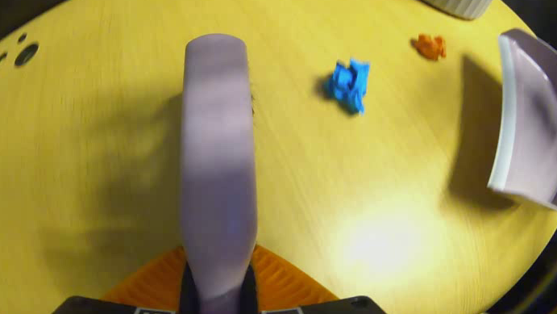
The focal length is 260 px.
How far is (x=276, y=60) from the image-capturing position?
0.725 feet

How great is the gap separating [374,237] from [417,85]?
0.166m

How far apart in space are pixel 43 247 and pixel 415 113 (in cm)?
36.9

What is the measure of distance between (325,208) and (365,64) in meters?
0.131

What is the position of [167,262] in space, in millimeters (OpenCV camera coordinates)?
(-54, 66, 118)

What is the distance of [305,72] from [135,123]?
6.27 inches

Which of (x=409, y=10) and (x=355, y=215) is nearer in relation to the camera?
(x=355, y=215)

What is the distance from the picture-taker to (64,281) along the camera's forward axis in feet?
0.468

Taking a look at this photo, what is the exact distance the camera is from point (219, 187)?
4.17 inches

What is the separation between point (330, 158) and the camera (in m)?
0.197

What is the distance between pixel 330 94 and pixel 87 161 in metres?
0.223

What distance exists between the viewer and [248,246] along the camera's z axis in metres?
0.109

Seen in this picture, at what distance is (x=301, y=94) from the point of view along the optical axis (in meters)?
0.212

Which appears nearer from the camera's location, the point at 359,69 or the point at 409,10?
the point at 359,69

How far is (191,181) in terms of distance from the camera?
106 mm

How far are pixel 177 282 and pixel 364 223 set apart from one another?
138 mm

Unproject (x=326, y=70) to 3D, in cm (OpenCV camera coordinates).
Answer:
(4.7, -8.7, 22.2)

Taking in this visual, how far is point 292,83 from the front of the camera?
0.704 ft

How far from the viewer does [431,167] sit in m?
0.201

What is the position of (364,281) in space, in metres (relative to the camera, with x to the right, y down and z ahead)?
(0.072, 0.107, 0.170)
